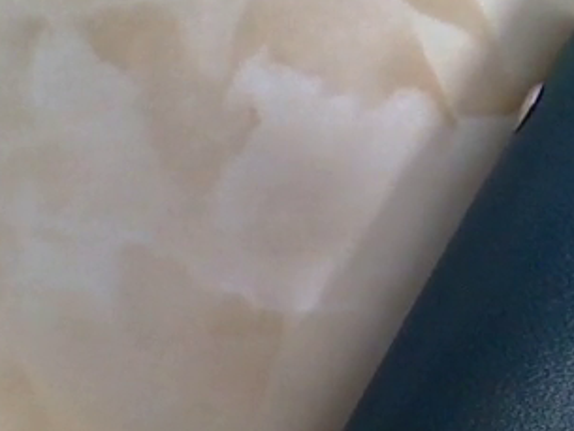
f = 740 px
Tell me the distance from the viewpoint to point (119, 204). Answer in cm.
8.4
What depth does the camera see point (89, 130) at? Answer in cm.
8.1
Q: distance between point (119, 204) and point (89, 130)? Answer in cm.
0.9
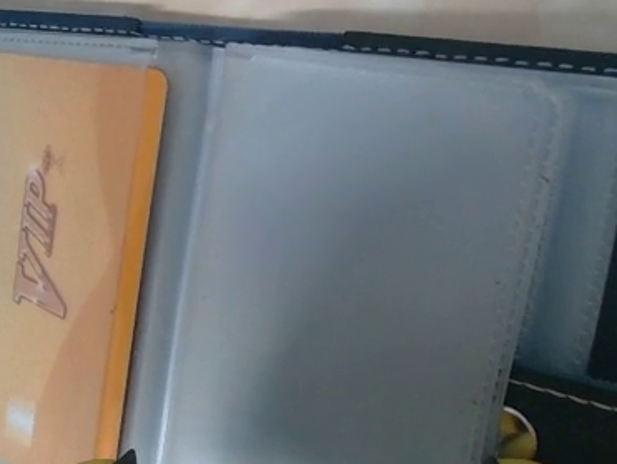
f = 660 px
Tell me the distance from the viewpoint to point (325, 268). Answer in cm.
10.4
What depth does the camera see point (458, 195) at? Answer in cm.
9.5
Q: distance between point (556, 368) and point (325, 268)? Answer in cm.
3.7
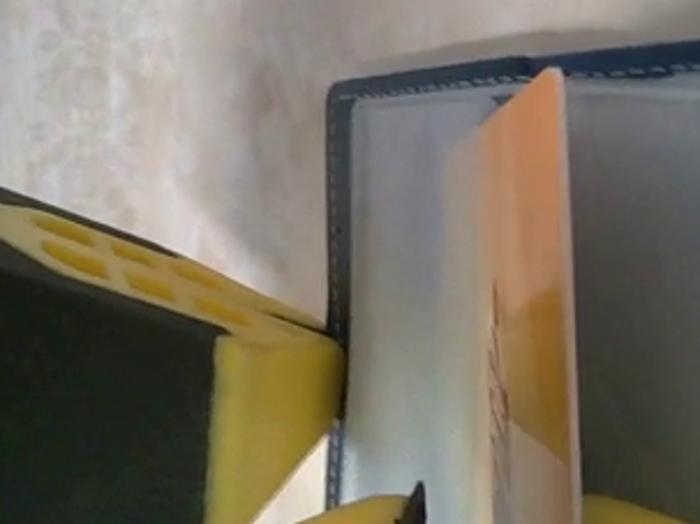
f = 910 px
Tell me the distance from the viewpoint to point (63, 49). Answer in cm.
37.5
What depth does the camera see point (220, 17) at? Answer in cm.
22.3
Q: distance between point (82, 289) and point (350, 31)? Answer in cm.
7.0
